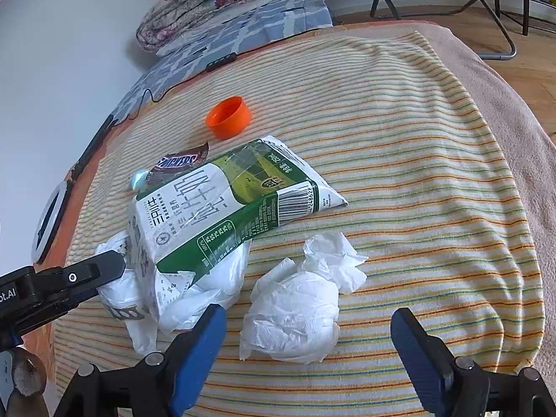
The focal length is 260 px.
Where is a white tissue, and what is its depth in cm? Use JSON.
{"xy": [290, 318], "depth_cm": 11.8}
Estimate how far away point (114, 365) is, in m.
0.180
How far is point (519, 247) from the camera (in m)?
0.121
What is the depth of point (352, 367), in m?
0.128
